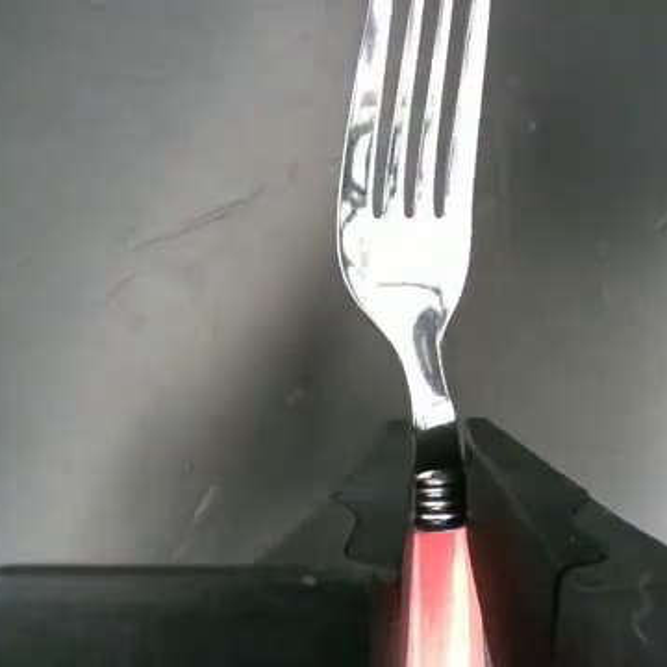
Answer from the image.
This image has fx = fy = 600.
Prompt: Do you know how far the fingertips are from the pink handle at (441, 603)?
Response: 1.1 inches.

